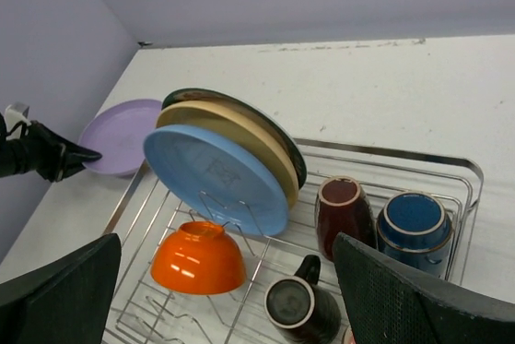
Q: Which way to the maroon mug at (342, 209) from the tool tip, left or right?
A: right
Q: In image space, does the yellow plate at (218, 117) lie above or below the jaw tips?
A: above
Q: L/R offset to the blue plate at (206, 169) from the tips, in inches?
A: left: 1.0 inches
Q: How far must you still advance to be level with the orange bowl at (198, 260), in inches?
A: 4.3 inches
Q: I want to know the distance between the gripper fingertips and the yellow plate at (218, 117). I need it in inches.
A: 9.3 inches
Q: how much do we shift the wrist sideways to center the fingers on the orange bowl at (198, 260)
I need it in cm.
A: left: 3.0 centimeters
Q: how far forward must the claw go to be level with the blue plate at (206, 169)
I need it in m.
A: 0.223 meters
